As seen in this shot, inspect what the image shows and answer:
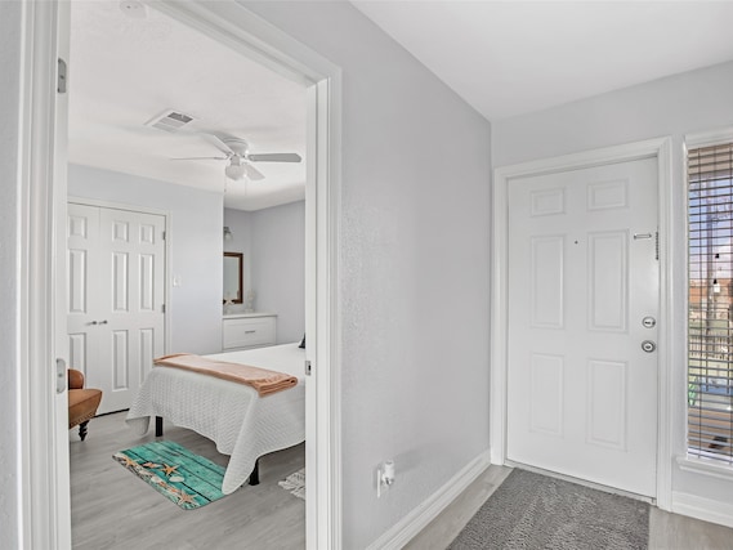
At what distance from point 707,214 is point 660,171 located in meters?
0.33

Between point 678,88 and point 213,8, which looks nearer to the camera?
point 213,8

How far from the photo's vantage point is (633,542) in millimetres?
2030

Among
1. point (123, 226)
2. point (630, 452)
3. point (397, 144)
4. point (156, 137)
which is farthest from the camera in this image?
point (123, 226)

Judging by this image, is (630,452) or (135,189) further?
(135,189)

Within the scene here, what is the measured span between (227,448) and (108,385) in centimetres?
218

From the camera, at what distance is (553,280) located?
110 inches

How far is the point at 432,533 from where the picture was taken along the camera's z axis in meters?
2.16

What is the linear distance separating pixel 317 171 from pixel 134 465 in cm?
258

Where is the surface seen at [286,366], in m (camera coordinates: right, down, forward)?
(-0.64, 0.74, 3.49)

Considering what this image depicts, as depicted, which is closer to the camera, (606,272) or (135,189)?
(606,272)

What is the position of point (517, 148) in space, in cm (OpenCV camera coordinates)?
(103, -86, 291)

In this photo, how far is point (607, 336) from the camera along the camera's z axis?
2.59 metres

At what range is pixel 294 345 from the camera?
4.50 m

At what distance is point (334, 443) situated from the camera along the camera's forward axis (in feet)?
5.58

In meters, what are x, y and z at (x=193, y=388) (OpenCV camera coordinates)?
(-1.25, 0.82, 3.16)

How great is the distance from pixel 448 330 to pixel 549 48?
1563mm

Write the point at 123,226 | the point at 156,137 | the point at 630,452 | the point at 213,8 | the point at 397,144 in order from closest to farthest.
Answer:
the point at 213,8, the point at 397,144, the point at 630,452, the point at 156,137, the point at 123,226

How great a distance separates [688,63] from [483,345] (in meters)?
1.96

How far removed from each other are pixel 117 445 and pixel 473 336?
113 inches

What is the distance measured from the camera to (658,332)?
2386 millimetres

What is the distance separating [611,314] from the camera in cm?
258

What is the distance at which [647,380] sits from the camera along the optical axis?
2455 mm
